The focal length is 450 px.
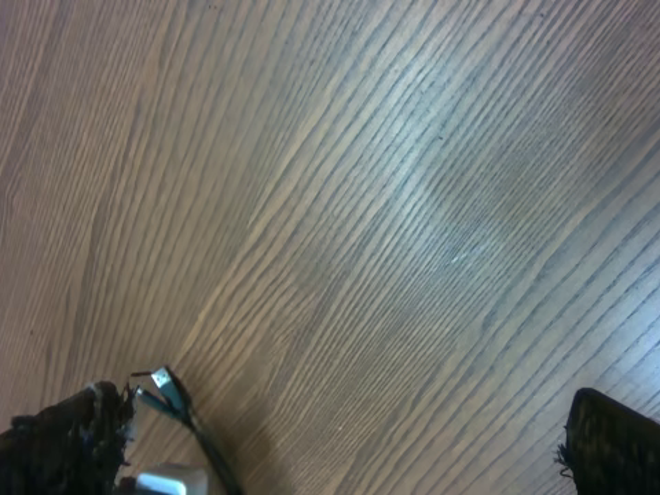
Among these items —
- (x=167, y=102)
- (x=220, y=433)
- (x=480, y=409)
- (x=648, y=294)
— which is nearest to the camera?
(x=648, y=294)

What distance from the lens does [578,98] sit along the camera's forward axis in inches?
8.95

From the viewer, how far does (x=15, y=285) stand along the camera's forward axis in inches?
17.15

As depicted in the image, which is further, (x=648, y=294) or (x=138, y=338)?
(x=138, y=338)

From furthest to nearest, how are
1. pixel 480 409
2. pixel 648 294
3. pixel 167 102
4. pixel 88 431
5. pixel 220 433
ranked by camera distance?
1. pixel 220 433
2. pixel 167 102
3. pixel 480 409
4. pixel 648 294
5. pixel 88 431

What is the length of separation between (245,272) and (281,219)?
0.053 metres

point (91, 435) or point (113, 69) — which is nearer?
point (91, 435)

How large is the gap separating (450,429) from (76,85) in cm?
37.5

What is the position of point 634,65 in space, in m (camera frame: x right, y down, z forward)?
(0.154, -0.092, 0.214)

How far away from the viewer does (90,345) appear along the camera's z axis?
0.421 m

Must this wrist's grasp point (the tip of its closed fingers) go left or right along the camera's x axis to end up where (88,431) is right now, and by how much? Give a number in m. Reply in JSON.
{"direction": "left", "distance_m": 0.048}

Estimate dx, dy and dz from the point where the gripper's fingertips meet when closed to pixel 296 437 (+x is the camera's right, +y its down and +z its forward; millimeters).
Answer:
(-31, 119, 265)

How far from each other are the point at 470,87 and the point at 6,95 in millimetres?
368

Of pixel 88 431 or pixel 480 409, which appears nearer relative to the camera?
pixel 88 431

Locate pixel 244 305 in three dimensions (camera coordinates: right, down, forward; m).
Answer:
(-0.065, 0.044, 0.344)

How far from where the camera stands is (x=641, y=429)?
7.2cm

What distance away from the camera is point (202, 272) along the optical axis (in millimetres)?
350

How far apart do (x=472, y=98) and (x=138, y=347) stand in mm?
336

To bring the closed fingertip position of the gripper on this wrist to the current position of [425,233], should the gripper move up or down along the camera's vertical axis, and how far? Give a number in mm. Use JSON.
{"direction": "up", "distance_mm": 44}

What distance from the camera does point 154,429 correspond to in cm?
42.0

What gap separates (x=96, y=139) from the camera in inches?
13.88

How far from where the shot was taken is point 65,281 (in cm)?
40.9

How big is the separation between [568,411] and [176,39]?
0.354 meters

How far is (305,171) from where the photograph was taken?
0.296m

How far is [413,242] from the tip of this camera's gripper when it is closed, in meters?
0.197

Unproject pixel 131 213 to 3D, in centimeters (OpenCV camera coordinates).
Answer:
(-15.6, -2.7, 36.0)

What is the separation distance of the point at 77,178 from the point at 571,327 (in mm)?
381
